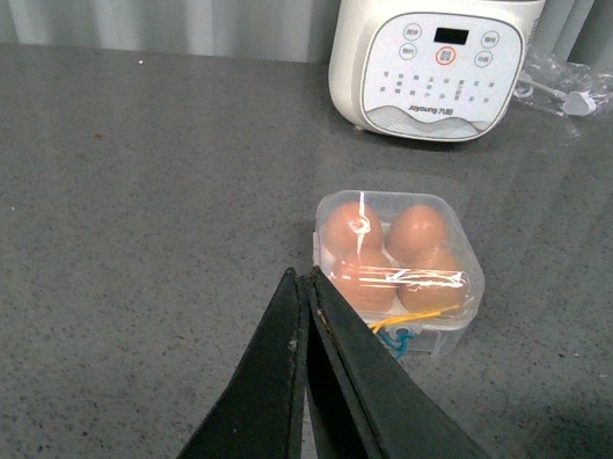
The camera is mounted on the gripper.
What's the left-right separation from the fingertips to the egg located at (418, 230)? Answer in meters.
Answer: right by 0.104 m
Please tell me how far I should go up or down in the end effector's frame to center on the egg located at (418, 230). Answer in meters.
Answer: down by 0.114 m
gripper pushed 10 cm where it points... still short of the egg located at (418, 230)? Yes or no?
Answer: yes
